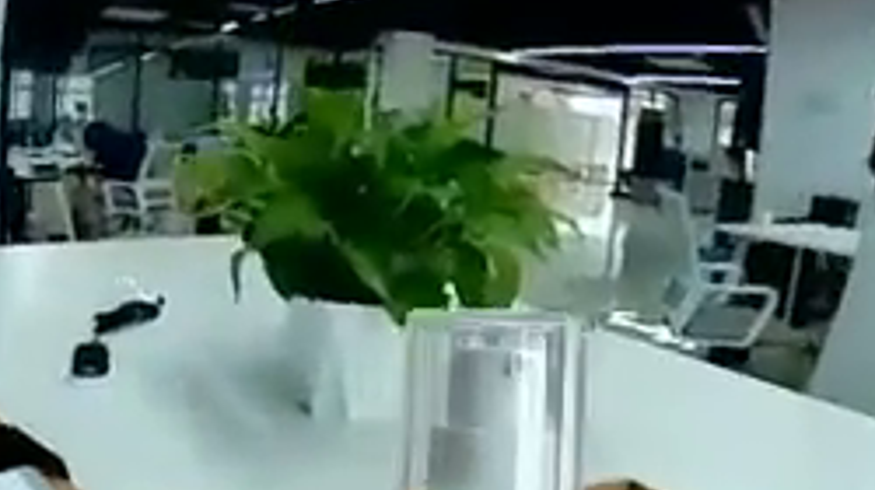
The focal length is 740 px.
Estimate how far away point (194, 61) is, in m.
5.089
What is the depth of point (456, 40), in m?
5.303
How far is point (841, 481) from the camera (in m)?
0.642
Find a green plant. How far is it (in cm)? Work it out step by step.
Location: (386, 211)
Edges: (346, 301), (398, 116)
Span in the image = √((398 − 346)² + (301 − 116)²) = 192 px
Actual span ≈ 18.6 cm
Depth = focal length × actual span / span in the image = 740 × 18.6 / 192 = 71.7 cm
